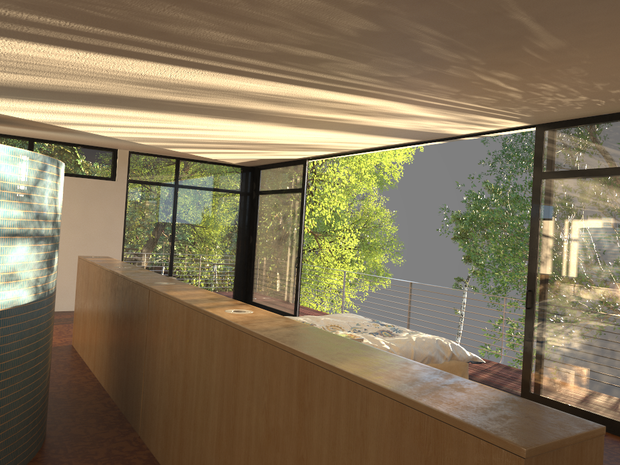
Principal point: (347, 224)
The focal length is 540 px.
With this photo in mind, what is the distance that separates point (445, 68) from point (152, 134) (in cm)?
236

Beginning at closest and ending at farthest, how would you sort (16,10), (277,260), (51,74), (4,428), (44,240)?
1. (16,10)
2. (51,74)
3. (4,428)
4. (44,240)
5. (277,260)

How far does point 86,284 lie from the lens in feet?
17.6

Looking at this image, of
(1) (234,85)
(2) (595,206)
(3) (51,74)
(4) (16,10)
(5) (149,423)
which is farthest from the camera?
(2) (595,206)

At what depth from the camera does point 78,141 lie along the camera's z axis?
21.5ft

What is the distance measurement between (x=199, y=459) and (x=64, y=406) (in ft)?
6.29

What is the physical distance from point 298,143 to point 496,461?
14.1 feet

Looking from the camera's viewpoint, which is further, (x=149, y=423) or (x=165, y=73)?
(x=149, y=423)

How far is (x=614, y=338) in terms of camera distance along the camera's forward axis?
13.5 ft

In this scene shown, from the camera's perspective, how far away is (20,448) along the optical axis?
2.90m

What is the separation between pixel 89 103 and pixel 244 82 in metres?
0.76

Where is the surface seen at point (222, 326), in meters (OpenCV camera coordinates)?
(-0.58, 0.47, 2.46)

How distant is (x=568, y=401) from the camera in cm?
439

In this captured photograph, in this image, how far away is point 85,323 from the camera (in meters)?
5.25

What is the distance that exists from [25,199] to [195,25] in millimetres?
1988

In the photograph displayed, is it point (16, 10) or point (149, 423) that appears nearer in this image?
point (16, 10)

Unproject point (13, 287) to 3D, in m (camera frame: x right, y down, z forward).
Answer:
(-1.72, 0.32, 2.75)

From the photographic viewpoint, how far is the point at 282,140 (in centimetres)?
474

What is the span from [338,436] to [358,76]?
4.38 feet

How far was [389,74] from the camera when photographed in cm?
212

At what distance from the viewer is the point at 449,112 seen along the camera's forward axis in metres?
3.49

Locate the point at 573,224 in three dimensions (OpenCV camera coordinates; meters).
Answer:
(1.88, 0.00, 4.46)
